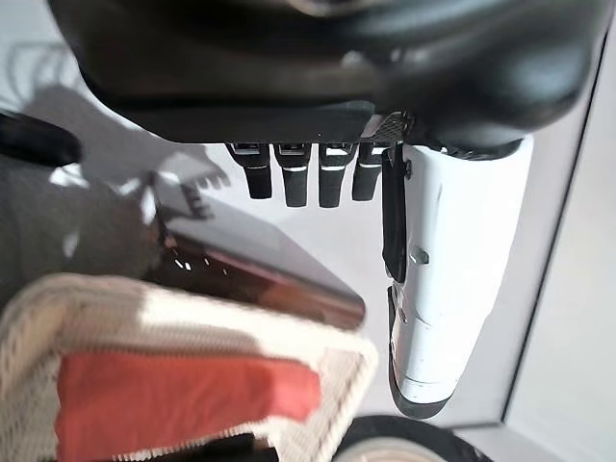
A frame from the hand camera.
* **the spot at (166,338) distance from viewpoint:** 259mm.
* **the low dark brown box near (269,279) depth estimate:** 342mm.
